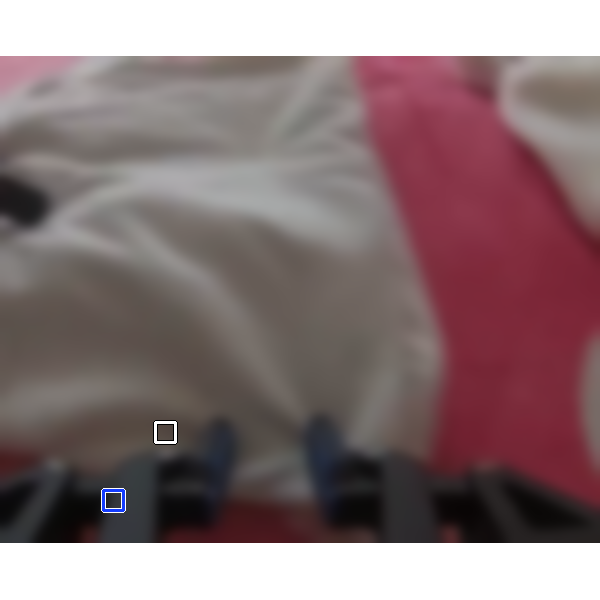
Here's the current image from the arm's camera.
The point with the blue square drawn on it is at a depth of 76 millimetres.
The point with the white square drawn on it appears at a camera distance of 149 millimetres.
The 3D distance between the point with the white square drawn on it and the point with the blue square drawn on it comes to 75 millimetres.
